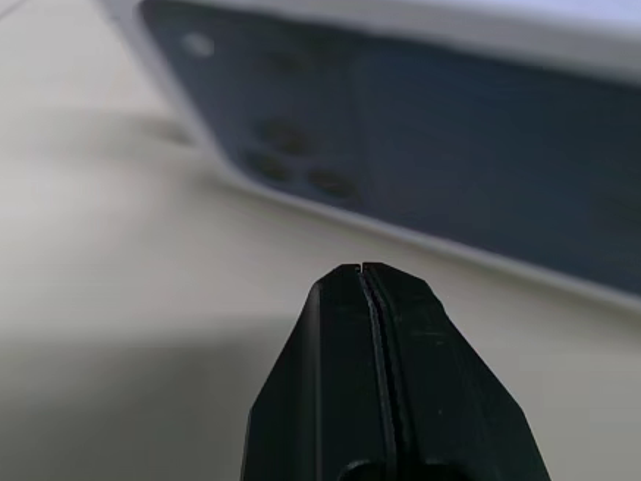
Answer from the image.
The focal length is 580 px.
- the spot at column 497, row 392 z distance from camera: 2.6 in
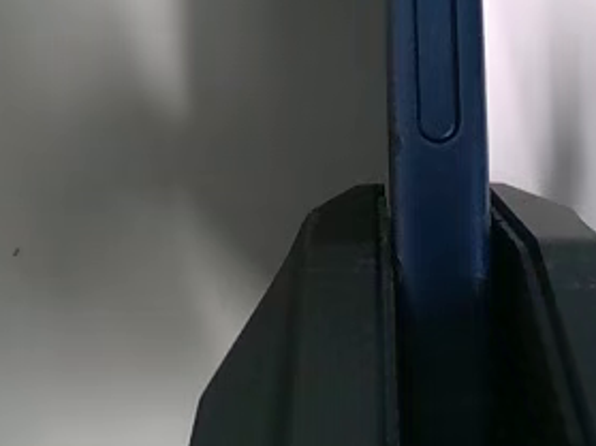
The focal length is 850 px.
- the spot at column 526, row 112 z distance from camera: 6.9 in
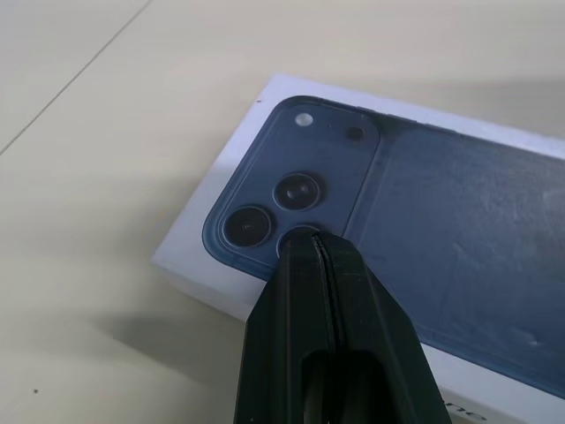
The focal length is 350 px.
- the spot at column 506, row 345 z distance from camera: 3.4 in
